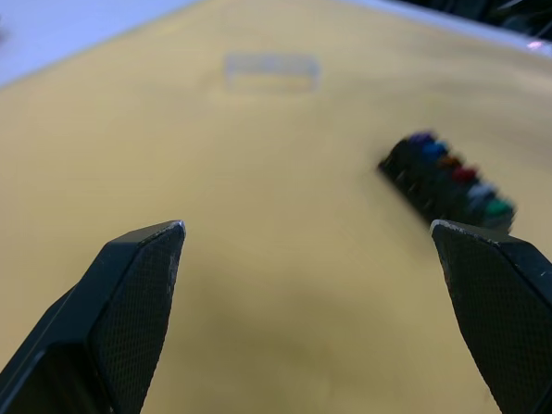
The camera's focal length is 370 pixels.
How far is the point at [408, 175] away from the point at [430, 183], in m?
0.02 metres
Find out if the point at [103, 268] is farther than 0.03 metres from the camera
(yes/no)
yes
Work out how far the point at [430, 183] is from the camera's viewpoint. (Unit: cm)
27 centimetres
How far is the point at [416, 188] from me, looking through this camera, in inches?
11 inches
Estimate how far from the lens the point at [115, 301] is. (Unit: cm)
6 centimetres
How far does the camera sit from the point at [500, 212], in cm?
24 centimetres
